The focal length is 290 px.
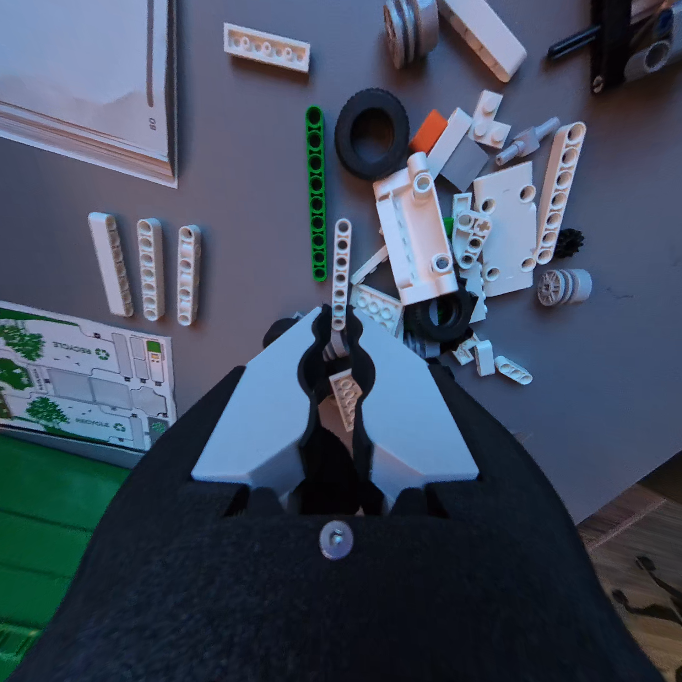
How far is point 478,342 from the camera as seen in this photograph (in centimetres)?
16.4

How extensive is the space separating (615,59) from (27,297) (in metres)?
0.299

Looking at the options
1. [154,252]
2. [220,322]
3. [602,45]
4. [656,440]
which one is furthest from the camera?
[656,440]

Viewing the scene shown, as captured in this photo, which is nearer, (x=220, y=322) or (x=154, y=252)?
(x=154, y=252)

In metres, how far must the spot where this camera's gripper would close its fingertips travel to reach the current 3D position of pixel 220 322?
0.075

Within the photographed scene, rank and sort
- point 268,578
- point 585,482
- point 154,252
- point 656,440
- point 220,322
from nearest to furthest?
point 268,578 < point 154,252 < point 220,322 < point 656,440 < point 585,482

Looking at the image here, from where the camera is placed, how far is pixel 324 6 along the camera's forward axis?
4.14 inches

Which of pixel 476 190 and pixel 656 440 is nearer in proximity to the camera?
pixel 476 190

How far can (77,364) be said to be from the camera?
0.191 meters

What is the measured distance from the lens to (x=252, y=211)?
5.52 inches

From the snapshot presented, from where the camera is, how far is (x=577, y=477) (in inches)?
8.67

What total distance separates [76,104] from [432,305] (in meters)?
0.175

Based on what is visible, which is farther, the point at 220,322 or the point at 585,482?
the point at 585,482

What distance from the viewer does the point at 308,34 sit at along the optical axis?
10.9cm

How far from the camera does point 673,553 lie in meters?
1.531

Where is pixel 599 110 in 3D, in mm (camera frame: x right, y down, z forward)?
(104, -93, 116)

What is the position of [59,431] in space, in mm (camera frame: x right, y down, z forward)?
(-220, 70, 223)

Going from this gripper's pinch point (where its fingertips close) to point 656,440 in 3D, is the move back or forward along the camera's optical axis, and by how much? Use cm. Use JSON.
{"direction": "forward", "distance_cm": 4.6}

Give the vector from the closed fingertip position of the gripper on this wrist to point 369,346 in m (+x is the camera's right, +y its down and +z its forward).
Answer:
(0.011, 0.017, -0.046)

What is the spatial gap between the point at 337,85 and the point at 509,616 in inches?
6.44

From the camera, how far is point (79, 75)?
0.373 feet

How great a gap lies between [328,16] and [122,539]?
170 millimetres

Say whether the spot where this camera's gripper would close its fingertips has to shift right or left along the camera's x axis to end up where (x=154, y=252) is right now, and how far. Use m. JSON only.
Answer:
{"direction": "left", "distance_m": 0.095}

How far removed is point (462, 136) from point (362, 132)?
0.134 ft

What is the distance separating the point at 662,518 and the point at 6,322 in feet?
7.656

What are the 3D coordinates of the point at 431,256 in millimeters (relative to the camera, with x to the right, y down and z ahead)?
(39, -36, 123)

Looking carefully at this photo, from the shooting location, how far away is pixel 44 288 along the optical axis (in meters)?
0.165
